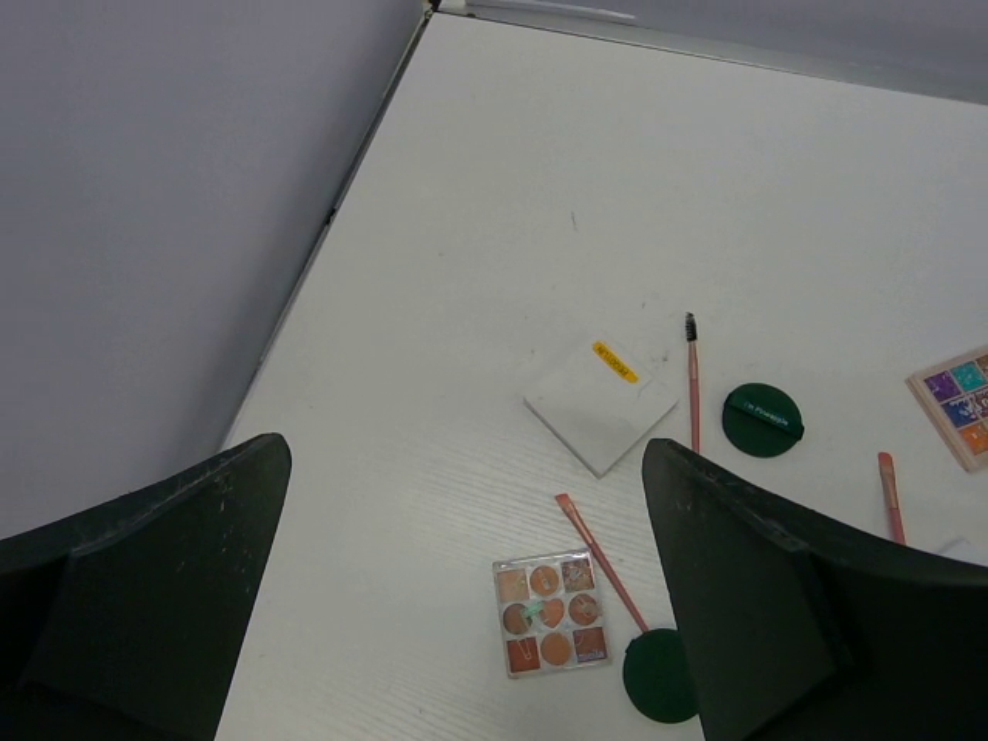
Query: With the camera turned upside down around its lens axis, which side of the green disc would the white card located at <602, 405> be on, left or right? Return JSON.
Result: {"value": "right"}
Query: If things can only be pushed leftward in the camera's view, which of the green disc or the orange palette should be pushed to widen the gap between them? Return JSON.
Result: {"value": "the orange palette"}
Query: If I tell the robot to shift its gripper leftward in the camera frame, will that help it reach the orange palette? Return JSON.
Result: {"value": "no"}
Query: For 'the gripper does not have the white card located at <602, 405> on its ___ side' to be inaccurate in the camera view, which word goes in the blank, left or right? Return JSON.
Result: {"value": "right"}
